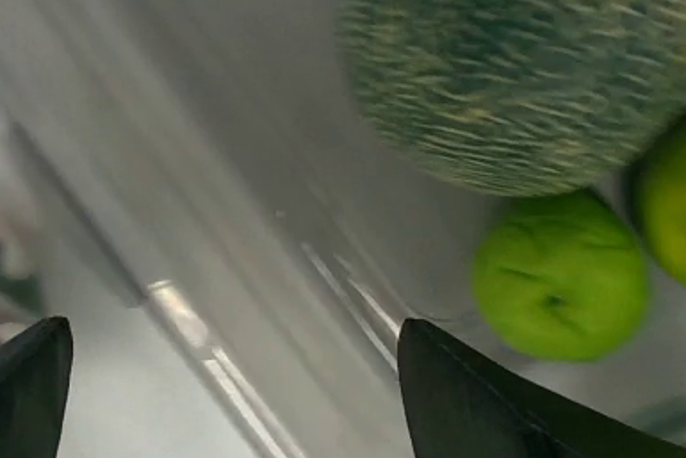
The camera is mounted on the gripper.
Suppose you tipped the photo onto its side so its top edge faced right. Which of the green round or the melon would sit nearer the left edge?
The green round
To separate the melon from the gripper, is it good advice to move the melon toward the camera image's left?
No
